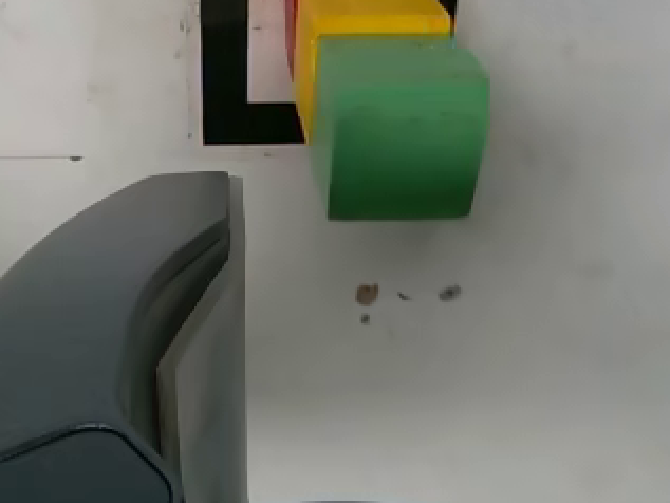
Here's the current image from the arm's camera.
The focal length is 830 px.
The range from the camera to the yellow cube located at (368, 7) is 25.2 cm.
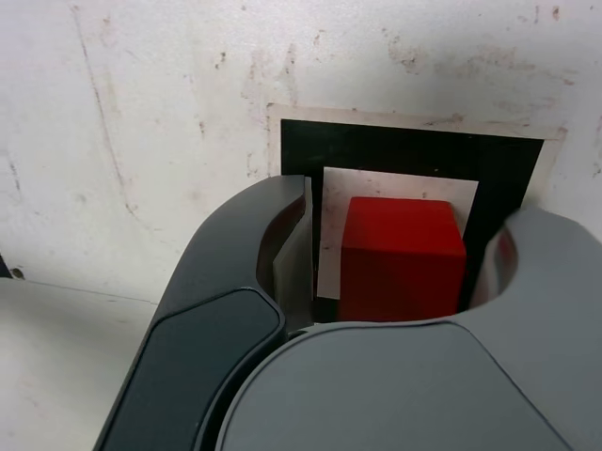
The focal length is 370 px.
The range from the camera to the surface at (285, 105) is 14.1 cm.
